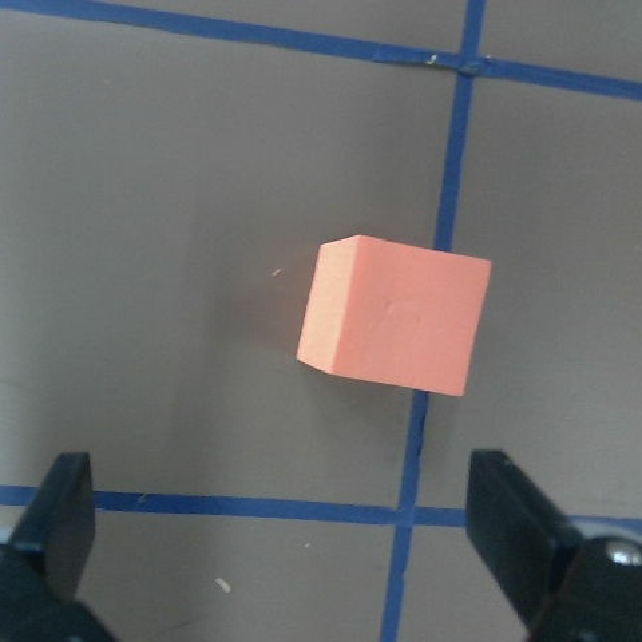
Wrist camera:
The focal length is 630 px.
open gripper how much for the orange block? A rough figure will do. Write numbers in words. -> Eighty-one millimetres
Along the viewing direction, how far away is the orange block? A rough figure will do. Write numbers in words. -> Two hundred sixty-five millimetres
